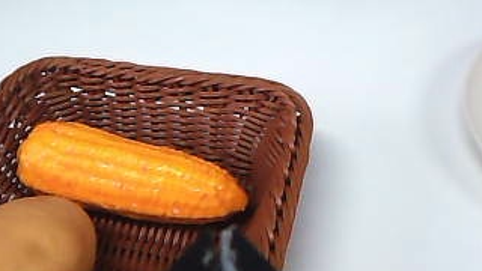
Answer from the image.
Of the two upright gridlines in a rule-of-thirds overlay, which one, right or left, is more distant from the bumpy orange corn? Right
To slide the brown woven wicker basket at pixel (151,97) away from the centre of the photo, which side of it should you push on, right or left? Right
